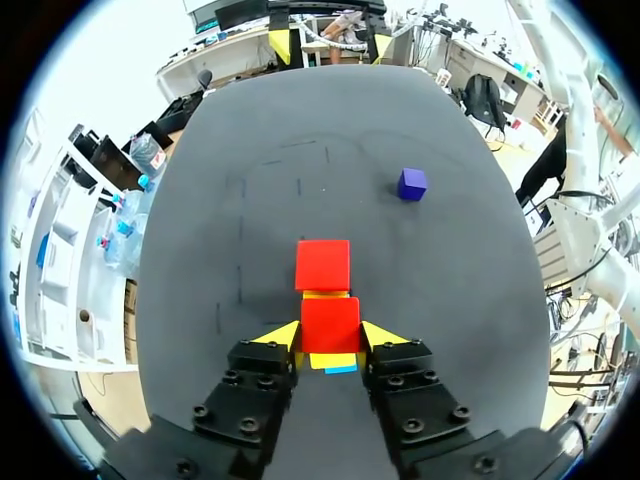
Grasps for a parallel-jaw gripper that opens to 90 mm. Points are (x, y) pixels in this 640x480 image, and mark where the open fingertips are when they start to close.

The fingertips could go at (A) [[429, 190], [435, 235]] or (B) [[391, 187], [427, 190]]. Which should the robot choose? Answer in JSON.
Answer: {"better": "B", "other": "slips"}

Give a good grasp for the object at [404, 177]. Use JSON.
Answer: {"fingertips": [[391, 172], [429, 206]]}

